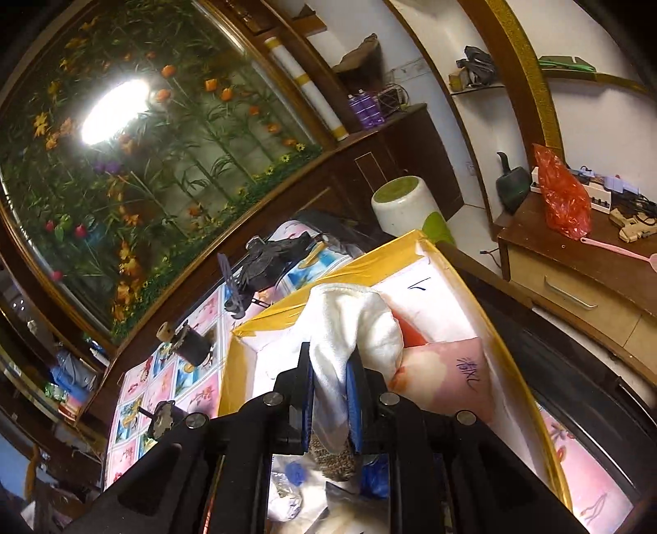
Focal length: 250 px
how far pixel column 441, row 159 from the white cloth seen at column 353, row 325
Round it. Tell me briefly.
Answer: Somewhere around 156 cm.
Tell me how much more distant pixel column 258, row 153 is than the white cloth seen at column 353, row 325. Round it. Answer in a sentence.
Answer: The gap is 107 cm.
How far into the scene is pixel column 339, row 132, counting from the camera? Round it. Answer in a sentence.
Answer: I'd estimate 130 cm.
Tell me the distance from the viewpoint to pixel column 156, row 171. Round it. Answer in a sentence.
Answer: It's roughly 100 cm from the lens.
